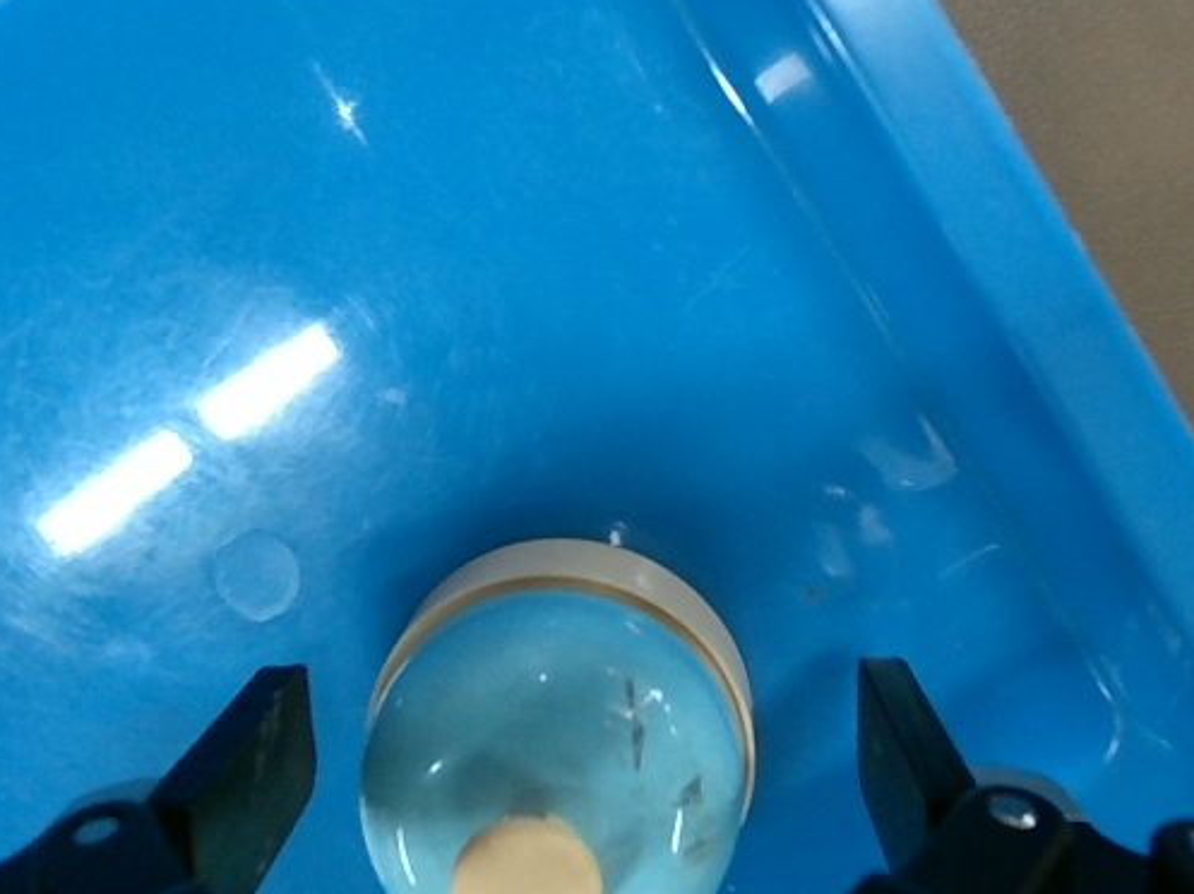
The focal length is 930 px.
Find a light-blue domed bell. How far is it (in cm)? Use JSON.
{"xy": [558, 760], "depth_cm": 12.7}
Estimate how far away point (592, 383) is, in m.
0.16
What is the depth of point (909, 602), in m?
0.16
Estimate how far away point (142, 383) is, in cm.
15.9
